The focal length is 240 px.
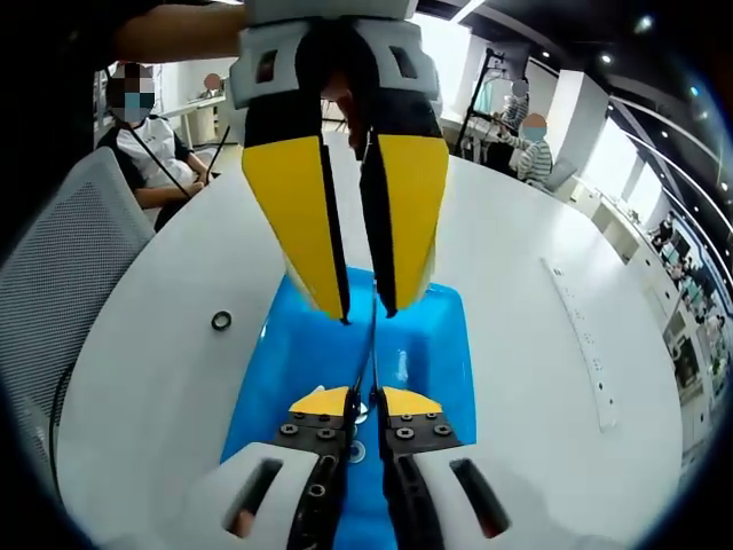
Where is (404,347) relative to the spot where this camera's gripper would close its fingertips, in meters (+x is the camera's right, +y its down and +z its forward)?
(0.025, -0.008, 0.060)

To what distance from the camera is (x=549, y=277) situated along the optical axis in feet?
0.97

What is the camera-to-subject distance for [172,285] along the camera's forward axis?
18.4 centimetres

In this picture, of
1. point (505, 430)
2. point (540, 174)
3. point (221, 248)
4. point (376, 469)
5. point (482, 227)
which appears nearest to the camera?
point (376, 469)

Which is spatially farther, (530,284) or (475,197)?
(475,197)

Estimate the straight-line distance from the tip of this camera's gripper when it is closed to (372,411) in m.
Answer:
0.04

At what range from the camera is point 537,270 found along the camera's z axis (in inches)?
11.86

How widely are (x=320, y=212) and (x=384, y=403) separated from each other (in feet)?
0.27

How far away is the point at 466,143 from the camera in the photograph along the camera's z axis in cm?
188.5

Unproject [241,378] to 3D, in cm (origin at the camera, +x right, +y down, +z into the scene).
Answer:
(-9.1, 7.1, 14.7)

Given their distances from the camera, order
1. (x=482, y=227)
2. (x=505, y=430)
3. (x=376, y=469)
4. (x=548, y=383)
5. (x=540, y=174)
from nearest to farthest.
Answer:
(x=376, y=469)
(x=505, y=430)
(x=548, y=383)
(x=482, y=227)
(x=540, y=174)

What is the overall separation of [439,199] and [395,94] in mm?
39

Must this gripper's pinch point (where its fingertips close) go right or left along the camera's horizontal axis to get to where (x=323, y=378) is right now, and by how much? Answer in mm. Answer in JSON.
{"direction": "left", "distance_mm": 35}

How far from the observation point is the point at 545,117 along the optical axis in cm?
248.0

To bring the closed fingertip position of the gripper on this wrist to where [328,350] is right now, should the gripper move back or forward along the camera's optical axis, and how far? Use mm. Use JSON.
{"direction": "forward", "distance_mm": 49}

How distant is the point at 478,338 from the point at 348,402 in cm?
15.7

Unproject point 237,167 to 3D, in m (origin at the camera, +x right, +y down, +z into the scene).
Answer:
(-0.247, -0.213, 0.376)

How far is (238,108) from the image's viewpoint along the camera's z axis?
5.2cm

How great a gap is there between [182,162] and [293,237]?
1020 mm

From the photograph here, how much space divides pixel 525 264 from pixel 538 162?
5.860ft

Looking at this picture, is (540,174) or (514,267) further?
(540,174)

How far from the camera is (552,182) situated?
1.49 m

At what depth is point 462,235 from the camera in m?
0.32

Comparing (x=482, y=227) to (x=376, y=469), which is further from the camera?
(x=482, y=227)

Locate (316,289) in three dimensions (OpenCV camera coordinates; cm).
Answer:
(-1.3, 0.2, 6.1)

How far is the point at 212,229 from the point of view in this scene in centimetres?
24.8

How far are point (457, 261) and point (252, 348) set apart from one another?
0.779 ft
